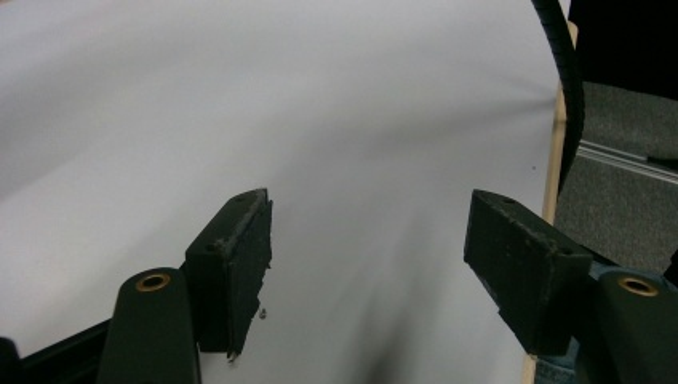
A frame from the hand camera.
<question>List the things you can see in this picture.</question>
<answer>Two black gripper fingers, a pale flat surface with a wooden edge, a black cable and a grey floor.</answer>
<question>Compare the depth of the bare sheet near (320, 120) and point (18, 253). Which is farther? Format: JSON</question>
<answer>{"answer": "bare sheet near (320, 120)"}</answer>
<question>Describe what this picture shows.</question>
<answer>An open black gripper is held over a mostly empty whitish surface, with a dark cable and grey floor off to the right.</answer>
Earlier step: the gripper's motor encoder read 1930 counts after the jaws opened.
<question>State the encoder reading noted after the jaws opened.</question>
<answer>1930 counts</answer>
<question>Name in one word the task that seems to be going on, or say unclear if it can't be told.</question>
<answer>Unclear</answer>
